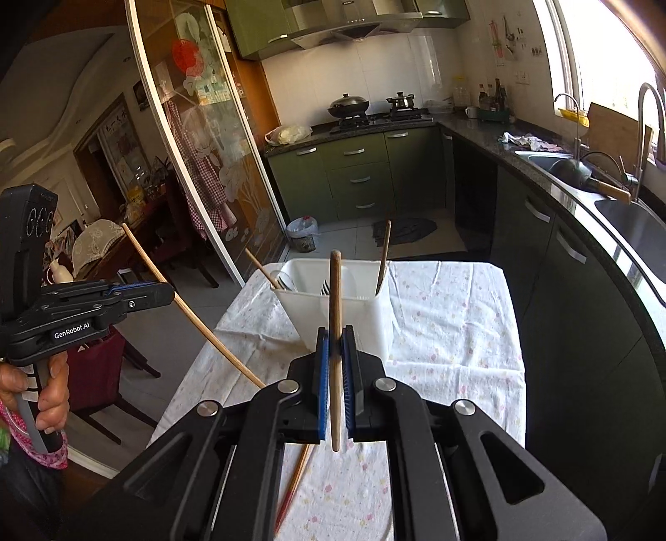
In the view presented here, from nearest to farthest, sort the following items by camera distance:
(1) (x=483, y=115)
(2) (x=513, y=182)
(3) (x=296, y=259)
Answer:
(3) (x=296, y=259) → (2) (x=513, y=182) → (1) (x=483, y=115)

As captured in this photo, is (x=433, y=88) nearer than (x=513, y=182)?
No

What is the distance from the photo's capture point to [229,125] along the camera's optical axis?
1.331 m

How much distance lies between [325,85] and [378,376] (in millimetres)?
2353

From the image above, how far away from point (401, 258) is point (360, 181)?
65.3cm

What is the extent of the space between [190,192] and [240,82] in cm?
112.3

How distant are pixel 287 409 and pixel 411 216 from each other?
2.076 m

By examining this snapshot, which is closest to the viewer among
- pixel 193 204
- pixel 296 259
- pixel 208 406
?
pixel 208 406

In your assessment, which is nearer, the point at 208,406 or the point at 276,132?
the point at 208,406

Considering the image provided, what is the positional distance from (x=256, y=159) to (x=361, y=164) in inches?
29.91

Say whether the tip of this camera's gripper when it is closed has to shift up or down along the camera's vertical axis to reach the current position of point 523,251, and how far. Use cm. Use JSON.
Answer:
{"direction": "up", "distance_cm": 11.6}

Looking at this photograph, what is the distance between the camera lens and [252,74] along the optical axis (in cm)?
155.9

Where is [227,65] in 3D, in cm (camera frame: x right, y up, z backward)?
(-69.8, 141.2, -119.4)

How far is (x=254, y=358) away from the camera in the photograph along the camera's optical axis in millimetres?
437

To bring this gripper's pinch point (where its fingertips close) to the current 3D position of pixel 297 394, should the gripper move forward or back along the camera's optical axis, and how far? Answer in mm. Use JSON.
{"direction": "back", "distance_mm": 53}

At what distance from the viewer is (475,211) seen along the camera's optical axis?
1161mm

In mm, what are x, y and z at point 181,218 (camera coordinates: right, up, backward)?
(-1046, 394, -1548)

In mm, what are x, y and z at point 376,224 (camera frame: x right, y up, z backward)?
(366, 409, -2034)

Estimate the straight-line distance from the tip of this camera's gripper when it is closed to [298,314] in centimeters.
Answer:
21.2

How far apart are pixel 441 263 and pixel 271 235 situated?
1.505 meters

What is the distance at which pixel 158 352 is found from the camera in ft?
5.030

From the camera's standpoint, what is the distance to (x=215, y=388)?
0.398 meters

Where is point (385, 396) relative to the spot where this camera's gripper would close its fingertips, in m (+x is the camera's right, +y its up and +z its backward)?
(0.016, -0.002, 0.055)

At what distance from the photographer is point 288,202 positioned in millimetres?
1984

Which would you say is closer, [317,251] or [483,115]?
[483,115]

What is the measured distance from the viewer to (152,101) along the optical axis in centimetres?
70.2

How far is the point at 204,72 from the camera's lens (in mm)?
1021
